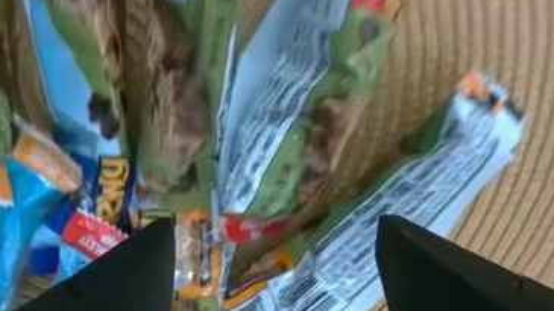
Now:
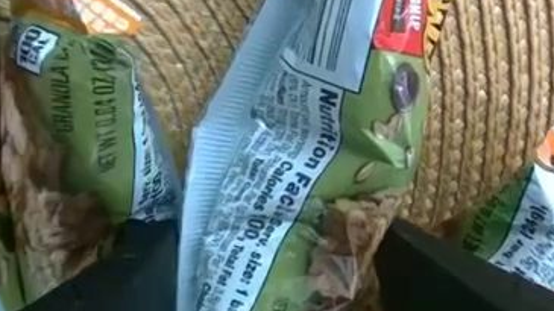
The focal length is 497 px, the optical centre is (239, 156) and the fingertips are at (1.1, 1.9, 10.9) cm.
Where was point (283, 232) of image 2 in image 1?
[291, 121]
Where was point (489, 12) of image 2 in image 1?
out of view
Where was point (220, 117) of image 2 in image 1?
[259, 50]
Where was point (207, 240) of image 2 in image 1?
[242, 127]
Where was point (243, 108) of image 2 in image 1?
[274, 45]
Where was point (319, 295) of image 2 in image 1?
[310, 168]
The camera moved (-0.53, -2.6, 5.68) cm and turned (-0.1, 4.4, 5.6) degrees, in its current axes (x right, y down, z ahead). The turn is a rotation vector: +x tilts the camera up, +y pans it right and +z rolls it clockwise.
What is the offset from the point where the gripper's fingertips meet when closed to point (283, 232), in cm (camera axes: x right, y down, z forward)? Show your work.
Same point in image 1: (291, 121)
Lens distortion: small
Corrected for the turn = (291, 121) rotated by (0.1, -4.4, -5.6) degrees = (249, 117)
Shift in y = 117 - 232 = -115 px
Pixels from centre = 117 - 156 = -39 px
Depth = (focal length * move down - pixels from centre * move ahead) / shift = (497 * (-2.6) - (-39) * 5.68) / (-115) = (-1292.2 - (-221.52)) / (-115) = -1070.68 / (-115) = 9.3 cm
Right of the camera = (x - centre x) * depth / focal length = (283 - 239) * 9.3 / 497 = 0.8 cm
Down from the camera = (y - centre y) * depth / focal length = (232 - 156) * 9.3 / 497 = 1.4 cm
Offset = (right, down, depth) - fingertips = (0.8, 1.4, 9.3) - (1.1, 1.9, 10.9) = (-0.3, -0.5, -1.6) cm
Between the fingers? yes
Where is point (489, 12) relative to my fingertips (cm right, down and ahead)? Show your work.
Same point in image 1: out of view, so can't triangulate
Estimated depth ~ 10.2 cm
Right of the camera = (x - centre x) * depth / focal length = (489 - 239) * 10.2 / 497 = 5.1 cm
Down from the camera = (y - centre y) * depth / focal length = (12 - 156) * 10.2 / 497 = -3.0 cm
Offset = (right, down, depth) - fingertips = (5.1, -3.0, 10.2) - (1.1, 1.9, 10.9) = (4.0, -4.9, -0.7) cm
Between the fingers? no
